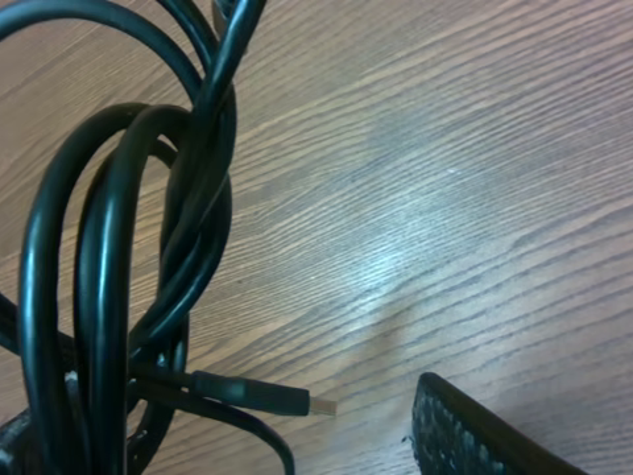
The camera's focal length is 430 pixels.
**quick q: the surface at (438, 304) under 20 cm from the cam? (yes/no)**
No.

